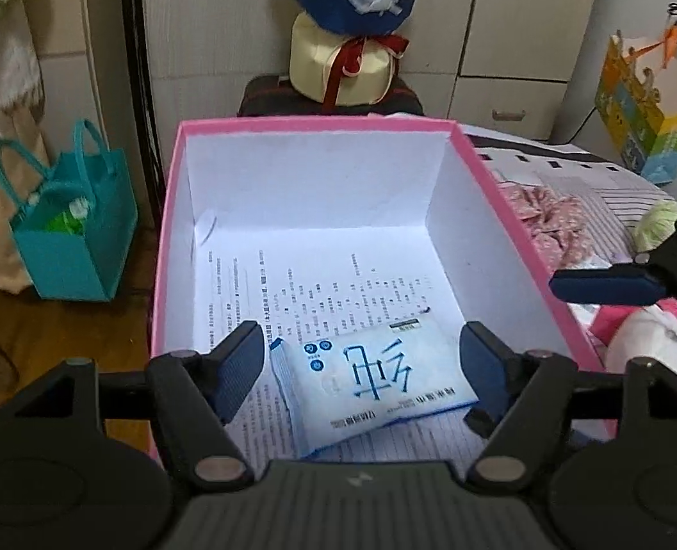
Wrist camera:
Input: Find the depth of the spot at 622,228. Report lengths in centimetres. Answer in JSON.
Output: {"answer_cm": 46.7}
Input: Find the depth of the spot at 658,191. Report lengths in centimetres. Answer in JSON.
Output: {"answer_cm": 54.3}
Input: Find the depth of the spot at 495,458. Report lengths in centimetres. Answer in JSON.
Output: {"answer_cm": 6.4}
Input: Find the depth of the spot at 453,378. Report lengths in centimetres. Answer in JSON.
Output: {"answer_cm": 30.5}
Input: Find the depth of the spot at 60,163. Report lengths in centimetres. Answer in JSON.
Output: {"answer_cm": 95.0}
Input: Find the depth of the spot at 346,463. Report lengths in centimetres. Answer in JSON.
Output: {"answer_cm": 6.3}
